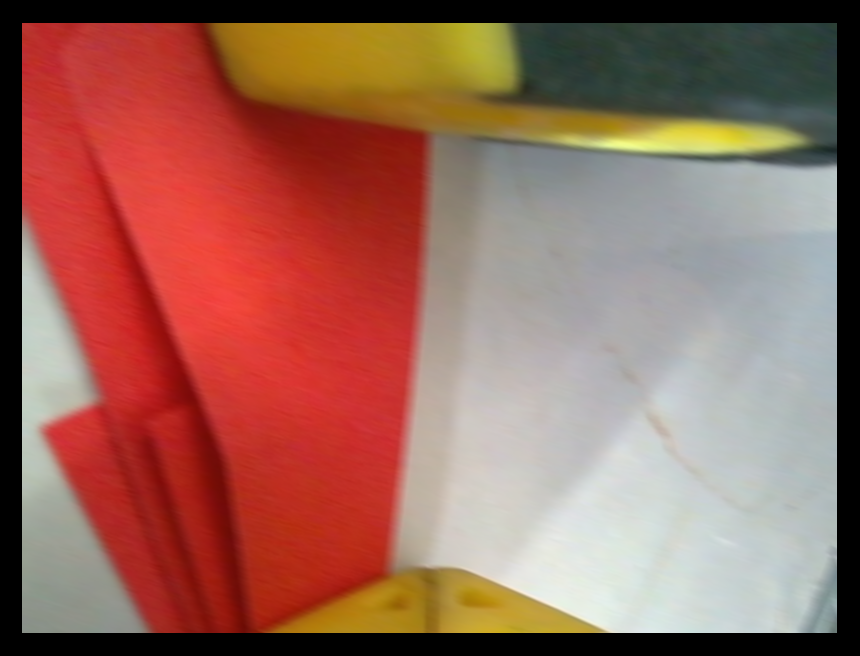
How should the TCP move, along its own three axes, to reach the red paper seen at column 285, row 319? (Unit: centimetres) Left by 2 cm; up by 5 cm; forward by 0 cm.
